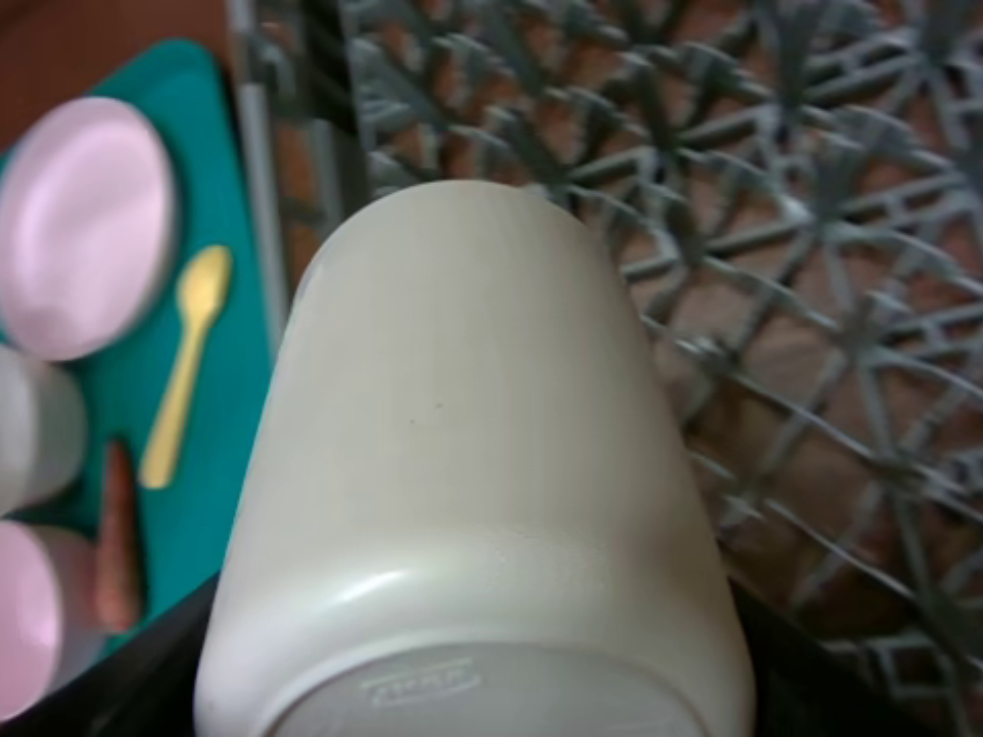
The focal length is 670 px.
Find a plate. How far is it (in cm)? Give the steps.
Position in the image: (80, 218)
Edges: (79, 99), (79, 357)
Apparent size = 357 − 99 = 258 px
Actual size ≈ 18.8 cm
Distance from the camera = focal length × actual size ÷ apparent size = 670 × 18.8 ÷ 258 = 48.8 cm
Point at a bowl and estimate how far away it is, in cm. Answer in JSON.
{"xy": [5, 420], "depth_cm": 47.1}
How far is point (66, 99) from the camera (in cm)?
51.0
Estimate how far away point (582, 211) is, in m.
0.324
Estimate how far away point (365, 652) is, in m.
0.062
